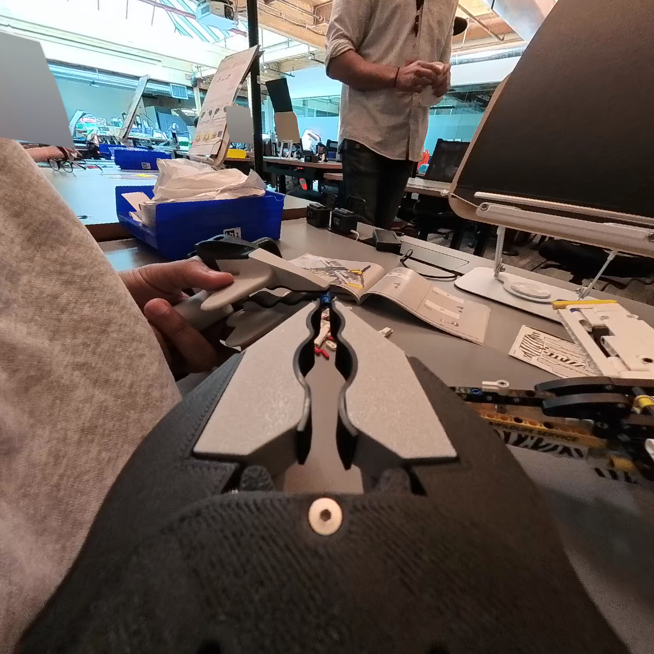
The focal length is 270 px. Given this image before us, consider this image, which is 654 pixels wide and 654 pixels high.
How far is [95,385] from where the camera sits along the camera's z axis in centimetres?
13.1

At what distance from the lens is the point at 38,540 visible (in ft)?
0.303

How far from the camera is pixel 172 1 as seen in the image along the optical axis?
14.515 feet

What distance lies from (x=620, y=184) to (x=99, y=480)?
1.843 ft

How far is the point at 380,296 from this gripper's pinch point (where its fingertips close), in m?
0.315

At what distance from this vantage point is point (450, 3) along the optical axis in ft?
3.277

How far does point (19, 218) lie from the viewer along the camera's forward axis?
0.428ft

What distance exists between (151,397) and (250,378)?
0.318 ft

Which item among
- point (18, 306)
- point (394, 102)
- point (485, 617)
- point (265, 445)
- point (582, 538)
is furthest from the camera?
point (394, 102)

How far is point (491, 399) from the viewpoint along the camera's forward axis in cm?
19.5

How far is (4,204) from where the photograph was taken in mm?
128

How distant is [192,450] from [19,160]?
0.181 metres

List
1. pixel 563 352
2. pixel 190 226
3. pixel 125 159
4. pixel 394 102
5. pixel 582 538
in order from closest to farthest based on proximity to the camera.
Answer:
pixel 582 538 → pixel 563 352 → pixel 190 226 → pixel 394 102 → pixel 125 159

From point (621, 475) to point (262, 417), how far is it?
0.747 feet

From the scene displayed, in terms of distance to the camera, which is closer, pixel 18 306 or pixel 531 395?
pixel 18 306

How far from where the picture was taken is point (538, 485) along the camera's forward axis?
0.669ft

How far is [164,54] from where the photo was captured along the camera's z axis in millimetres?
4678

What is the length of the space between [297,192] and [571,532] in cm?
346.6

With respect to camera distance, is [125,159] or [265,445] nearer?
[265,445]

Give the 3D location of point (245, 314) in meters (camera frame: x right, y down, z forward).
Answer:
(-0.063, -0.010, 0.212)

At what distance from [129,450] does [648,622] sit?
283 millimetres

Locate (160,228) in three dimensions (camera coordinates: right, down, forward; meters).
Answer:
(-0.287, -0.169, 0.472)

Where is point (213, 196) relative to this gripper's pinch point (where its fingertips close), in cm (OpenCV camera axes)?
(-21.9, -23.7, 37.8)

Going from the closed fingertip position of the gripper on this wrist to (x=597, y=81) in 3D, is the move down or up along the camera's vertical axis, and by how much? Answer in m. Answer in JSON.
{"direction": "up", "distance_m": 0.306}

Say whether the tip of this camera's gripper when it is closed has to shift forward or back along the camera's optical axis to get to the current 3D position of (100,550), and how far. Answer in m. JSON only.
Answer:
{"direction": "back", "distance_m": 0.104}

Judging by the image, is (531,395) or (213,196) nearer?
(531,395)

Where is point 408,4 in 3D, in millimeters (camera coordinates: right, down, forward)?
(281, -1103, 940)
